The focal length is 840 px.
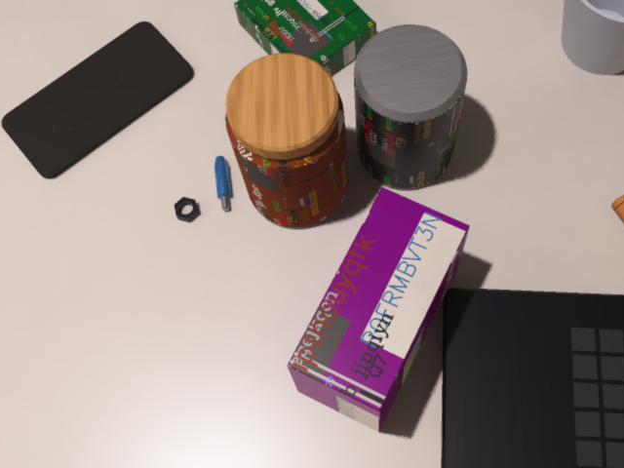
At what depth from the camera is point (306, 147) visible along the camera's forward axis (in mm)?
517

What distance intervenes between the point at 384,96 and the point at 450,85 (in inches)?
1.70

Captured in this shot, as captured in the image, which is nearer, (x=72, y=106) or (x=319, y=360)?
(x=319, y=360)

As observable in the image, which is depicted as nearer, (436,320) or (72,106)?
(436,320)

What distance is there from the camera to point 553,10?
0.681 meters

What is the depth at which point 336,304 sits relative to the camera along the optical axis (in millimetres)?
516

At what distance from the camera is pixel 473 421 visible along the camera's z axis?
552 mm

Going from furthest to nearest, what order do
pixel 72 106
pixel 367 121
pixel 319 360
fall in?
pixel 72 106
pixel 367 121
pixel 319 360

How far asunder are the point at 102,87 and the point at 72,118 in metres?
0.035

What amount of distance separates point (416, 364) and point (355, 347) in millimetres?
92

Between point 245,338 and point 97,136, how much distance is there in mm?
201

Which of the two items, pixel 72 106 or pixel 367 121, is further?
pixel 72 106

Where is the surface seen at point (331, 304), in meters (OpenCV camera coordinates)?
(0.012, 0.043, 0.516)

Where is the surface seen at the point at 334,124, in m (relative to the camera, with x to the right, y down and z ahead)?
(0.014, -0.069, 0.528)

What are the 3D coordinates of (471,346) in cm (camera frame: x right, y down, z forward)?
(10.9, 7.7, 57.1)

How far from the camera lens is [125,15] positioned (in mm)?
707

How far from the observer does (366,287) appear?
519mm

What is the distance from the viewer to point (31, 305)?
0.617 m

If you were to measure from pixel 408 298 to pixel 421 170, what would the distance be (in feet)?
0.402

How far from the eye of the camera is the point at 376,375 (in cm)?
49.8

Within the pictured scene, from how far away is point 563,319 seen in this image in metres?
0.573

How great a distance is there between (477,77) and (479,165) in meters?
0.077

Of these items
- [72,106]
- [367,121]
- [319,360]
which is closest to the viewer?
[319,360]
